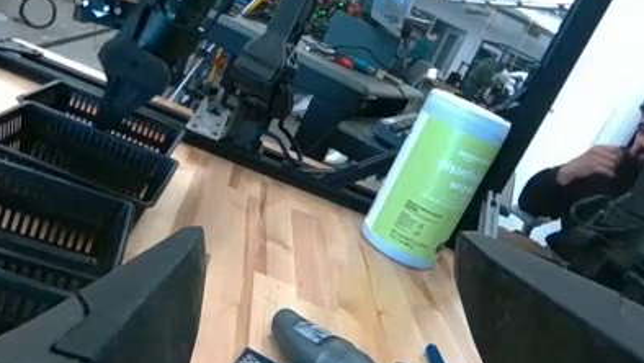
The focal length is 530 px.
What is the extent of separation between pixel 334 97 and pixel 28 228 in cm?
81.2

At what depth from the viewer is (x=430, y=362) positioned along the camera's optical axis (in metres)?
0.518

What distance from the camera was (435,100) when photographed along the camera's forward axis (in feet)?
2.222

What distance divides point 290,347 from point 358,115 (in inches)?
31.83

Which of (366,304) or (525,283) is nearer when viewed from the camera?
(525,283)

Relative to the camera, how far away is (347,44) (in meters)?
1.350

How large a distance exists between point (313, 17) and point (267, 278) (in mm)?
408

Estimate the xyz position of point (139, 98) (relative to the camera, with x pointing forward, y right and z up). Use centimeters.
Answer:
(49.3, -17.5, 7.9)

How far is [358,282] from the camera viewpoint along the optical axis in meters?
0.615

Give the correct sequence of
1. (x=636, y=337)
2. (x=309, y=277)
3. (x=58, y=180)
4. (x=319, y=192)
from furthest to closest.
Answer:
1. (x=319, y=192)
2. (x=309, y=277)
3. (x=58, y=180)
4. (x=636, y=337)

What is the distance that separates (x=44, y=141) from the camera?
507 millimetres

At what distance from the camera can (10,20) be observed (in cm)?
363.5

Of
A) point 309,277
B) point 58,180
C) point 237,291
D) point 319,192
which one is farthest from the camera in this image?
point 319,192

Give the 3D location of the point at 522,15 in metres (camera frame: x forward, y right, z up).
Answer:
(4.317, 1.603, 1.340)

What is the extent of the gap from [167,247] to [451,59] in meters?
4.655

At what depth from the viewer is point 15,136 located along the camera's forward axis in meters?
0.487

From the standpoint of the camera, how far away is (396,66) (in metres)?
1.391

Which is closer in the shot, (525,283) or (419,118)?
(525,283)

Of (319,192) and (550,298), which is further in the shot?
(319,192)

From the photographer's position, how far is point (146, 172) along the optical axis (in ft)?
1.734

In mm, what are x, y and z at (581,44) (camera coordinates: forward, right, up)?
(759, 362, 192)

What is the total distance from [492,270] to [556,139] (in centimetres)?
476.9

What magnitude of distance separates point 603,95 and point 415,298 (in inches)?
169.24
